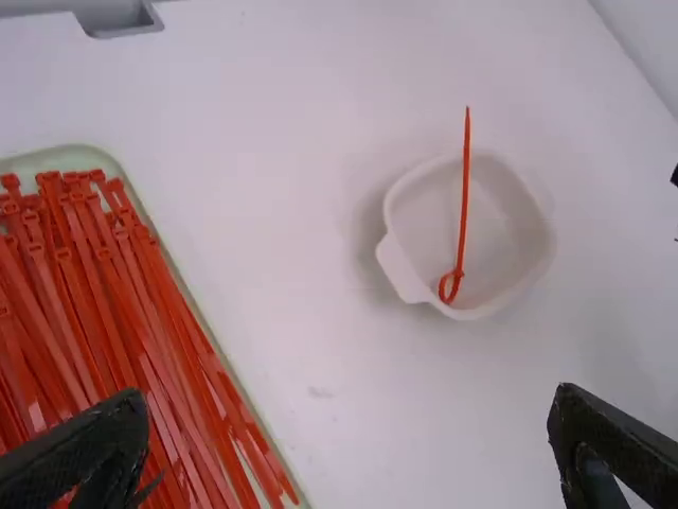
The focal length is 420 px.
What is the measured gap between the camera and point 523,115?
1.806ft

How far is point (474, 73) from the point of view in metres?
0.538

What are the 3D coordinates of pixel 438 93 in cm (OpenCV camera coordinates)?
(10.8, -19.8, 49.5)

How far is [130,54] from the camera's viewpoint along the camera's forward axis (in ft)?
1.160

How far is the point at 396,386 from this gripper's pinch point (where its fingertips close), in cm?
26.5

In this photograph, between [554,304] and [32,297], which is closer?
[32,297]

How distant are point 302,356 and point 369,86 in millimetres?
302

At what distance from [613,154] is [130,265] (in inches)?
25.69

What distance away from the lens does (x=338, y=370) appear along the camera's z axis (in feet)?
1.087

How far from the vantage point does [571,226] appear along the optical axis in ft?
1.672

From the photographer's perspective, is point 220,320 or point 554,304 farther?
point 554,304

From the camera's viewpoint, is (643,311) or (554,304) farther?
(643,311)

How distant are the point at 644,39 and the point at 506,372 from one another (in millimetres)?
713

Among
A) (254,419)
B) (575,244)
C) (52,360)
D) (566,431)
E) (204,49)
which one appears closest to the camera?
(566,431)

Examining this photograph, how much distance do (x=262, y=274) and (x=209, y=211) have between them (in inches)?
2.61

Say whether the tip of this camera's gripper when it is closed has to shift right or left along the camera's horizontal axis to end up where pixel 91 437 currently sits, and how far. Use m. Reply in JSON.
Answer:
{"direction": "left", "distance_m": 0.047}

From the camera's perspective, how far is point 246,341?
1.018 ft

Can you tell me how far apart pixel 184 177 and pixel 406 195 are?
197 millimetres

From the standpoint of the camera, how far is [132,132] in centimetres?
33.1

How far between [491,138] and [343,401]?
14.34 inches

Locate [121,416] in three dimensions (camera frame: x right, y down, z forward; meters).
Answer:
(-0.046, 0.032, 0.083)

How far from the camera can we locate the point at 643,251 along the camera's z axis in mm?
552

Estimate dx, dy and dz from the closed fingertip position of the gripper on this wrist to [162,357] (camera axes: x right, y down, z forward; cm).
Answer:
(-12.6, 3.2, 18.3)

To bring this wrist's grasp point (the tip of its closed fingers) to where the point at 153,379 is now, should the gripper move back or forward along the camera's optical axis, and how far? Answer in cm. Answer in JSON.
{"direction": "forward", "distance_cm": 17.5}

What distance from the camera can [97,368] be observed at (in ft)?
0.848

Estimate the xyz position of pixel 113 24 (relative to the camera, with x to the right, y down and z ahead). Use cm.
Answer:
(-20.6, -20.5, 36.0)

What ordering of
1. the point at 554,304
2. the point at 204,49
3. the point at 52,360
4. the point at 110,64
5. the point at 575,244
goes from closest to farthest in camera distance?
the point at 52,360 < the point at 110,64 < the point at 204,49 < the point at 554,304 < the point at 575,244
